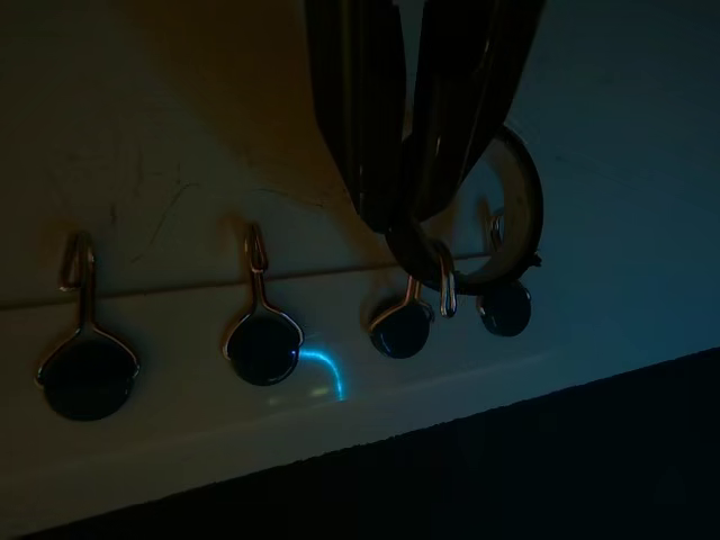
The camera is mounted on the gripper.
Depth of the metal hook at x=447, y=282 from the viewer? Approximately 0.106 m.
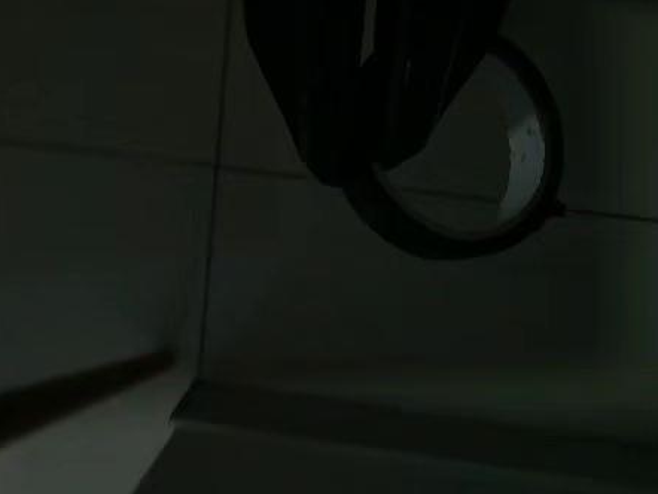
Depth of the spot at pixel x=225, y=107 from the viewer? Approximately 0.686 m.
